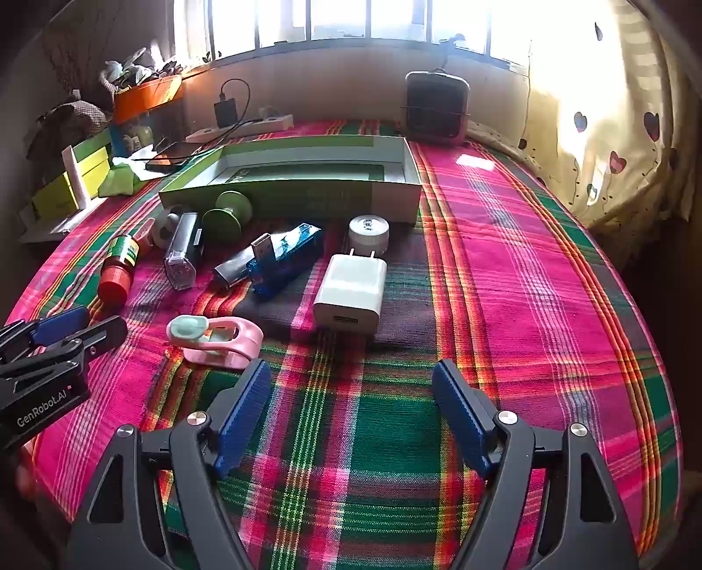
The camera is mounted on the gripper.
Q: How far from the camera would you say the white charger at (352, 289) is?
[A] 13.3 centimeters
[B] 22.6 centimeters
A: A
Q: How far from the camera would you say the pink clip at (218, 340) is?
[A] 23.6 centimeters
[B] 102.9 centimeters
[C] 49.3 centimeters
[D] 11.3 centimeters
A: D
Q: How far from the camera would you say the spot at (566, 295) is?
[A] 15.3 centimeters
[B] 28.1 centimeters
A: A
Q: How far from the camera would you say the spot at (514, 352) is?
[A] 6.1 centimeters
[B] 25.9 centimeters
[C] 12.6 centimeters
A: C
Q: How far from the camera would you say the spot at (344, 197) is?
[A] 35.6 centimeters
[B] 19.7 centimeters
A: B
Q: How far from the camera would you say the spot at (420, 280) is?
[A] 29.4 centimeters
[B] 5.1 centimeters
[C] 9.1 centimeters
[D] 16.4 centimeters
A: D
